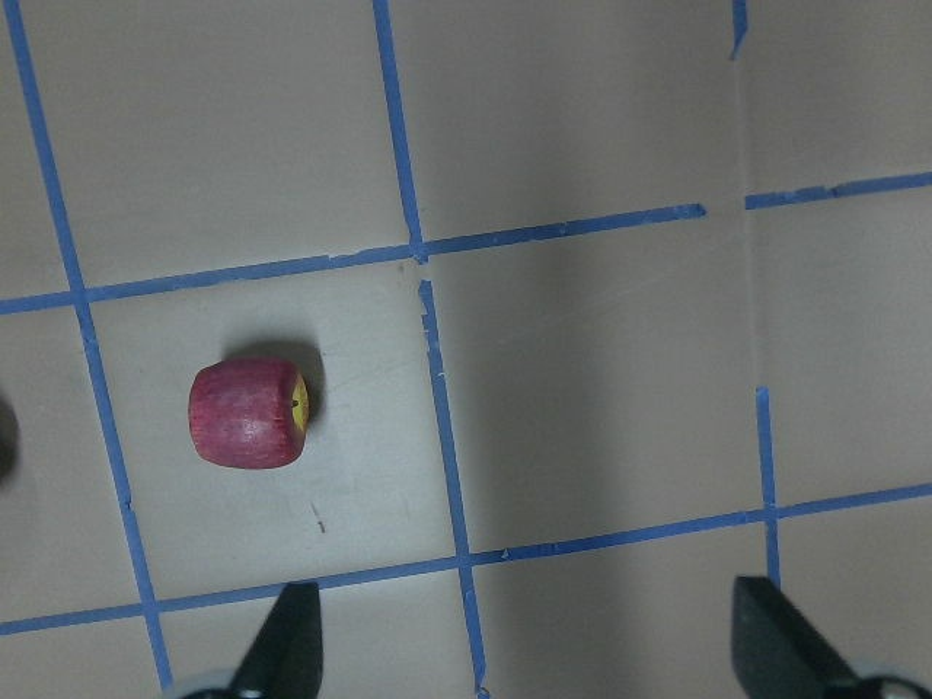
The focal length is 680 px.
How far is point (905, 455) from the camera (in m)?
0.522
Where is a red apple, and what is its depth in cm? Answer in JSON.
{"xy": [248, 414], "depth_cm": 42.3}
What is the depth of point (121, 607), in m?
0.511
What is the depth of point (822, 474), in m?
0.521
